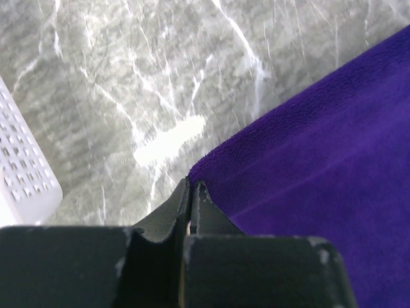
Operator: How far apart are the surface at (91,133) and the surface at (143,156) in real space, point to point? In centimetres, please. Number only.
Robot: 5.3
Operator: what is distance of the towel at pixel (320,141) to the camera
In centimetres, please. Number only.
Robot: 19.8
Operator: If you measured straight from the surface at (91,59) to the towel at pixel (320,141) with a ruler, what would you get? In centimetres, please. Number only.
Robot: 20.8
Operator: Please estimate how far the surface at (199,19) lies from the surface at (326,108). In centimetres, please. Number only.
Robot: 12.8
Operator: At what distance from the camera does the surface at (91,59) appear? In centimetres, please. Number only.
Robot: 22.3
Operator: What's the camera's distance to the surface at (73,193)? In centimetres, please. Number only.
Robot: 24.0
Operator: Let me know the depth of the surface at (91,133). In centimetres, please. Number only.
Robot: 23.2
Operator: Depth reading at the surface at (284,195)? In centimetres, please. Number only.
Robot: 21.4
